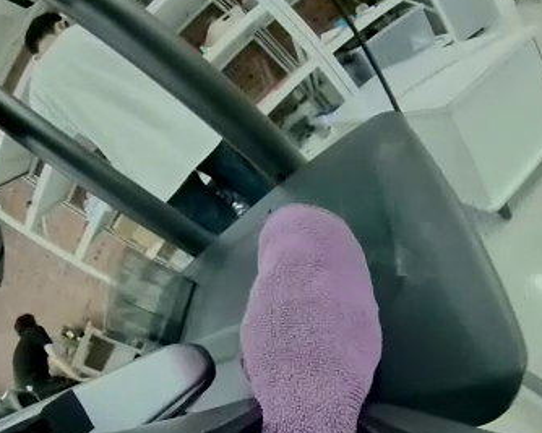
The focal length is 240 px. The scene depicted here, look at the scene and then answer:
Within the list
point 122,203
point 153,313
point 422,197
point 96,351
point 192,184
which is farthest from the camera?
point 96,351

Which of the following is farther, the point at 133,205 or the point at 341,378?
the point at 133,205

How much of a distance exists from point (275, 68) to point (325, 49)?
69.0 centimetres

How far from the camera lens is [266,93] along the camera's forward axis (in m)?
2.006

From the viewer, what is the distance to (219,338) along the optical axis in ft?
0.617

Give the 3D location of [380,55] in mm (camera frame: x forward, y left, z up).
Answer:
(1407, -646, 1063)

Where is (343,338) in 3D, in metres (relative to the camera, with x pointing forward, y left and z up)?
(0.082, -0.027, -0.046)

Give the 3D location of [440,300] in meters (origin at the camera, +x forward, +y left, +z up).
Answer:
(0.089, -0.076, -0.035)

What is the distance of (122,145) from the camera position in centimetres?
76.3

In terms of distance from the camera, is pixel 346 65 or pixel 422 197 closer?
pixel 422 197

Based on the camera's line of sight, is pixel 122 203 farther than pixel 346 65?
No

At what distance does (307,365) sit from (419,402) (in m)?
0.057

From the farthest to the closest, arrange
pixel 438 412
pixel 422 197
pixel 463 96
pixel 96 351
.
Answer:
1. pixel 96 351
2. pixel 463 96
3. pixel 422 197
4. pixel 438 412

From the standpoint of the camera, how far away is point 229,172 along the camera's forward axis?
951mm

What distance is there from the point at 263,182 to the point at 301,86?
1400 mm

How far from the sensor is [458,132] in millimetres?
505

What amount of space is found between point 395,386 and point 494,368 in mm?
45

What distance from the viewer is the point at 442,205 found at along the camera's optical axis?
104 mm

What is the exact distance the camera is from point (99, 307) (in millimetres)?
2412

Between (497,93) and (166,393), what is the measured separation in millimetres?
833

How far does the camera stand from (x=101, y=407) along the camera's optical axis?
6.8 centimetres

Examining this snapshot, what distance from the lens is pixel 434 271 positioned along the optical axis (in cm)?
8.8

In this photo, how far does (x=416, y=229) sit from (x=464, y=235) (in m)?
0.026
